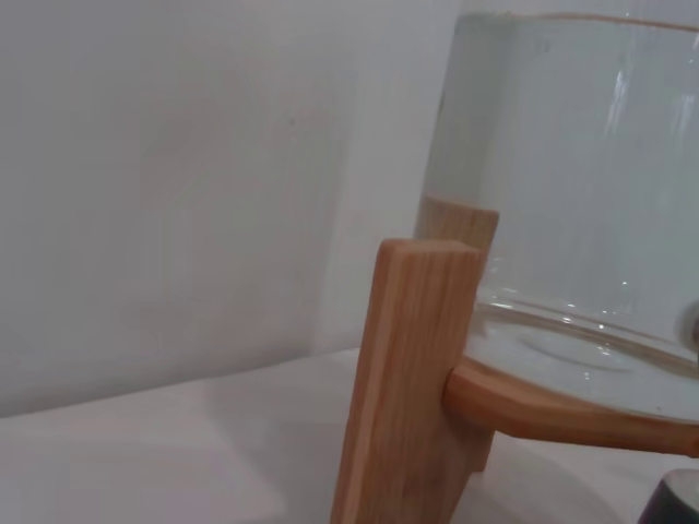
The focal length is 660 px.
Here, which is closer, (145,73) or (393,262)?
(393,262)

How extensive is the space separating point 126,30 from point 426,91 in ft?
0.763

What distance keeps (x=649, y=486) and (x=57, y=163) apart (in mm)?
368

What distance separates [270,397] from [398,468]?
0.674 feet

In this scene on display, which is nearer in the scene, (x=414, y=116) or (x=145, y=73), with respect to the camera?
(x=145, y=73)

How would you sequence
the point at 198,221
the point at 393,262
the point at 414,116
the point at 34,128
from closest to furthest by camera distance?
1. the point at 393,262
2. the point at 34,128
3. the point at 198,221
4. the point at 414,116

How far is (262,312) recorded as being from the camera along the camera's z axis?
0.449 m

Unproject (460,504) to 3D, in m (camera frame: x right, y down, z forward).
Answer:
(0.060, 0.122, 0.339)

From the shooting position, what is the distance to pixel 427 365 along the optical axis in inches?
8.26

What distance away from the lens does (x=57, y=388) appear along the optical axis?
1.196 ft

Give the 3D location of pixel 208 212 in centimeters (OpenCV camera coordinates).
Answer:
(-7.8, -3.1, 39.0)

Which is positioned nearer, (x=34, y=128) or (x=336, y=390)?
(x=34, y=128)

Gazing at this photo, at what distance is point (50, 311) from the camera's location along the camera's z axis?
13.62 inches

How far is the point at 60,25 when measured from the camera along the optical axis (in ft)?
0.978

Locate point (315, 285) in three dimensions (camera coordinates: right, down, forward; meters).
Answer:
(-0.019, 0.015, 0.475)

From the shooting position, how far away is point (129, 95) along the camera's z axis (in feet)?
1.090

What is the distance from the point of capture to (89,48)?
1.017 feet

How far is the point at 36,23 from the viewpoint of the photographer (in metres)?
0.291

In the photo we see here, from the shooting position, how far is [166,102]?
34.7cm

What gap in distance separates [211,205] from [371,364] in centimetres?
21.5

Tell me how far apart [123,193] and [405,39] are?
0.218 metres

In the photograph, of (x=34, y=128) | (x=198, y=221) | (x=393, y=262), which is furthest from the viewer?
(x=198, y=221)

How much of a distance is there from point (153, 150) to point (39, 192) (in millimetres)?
61
